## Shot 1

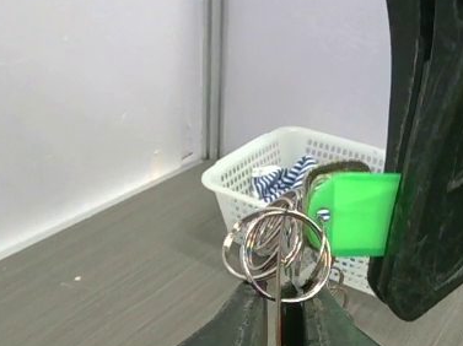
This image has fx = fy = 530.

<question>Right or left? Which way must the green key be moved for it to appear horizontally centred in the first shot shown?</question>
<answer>left</answer>
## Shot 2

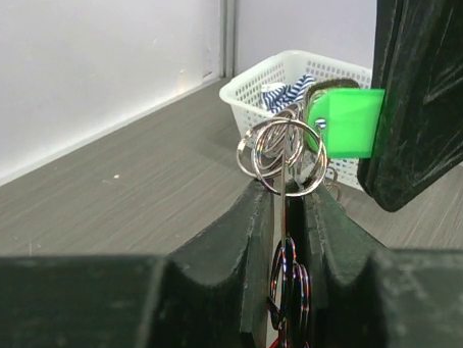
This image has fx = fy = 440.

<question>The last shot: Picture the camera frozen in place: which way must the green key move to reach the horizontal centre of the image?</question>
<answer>left</answer>
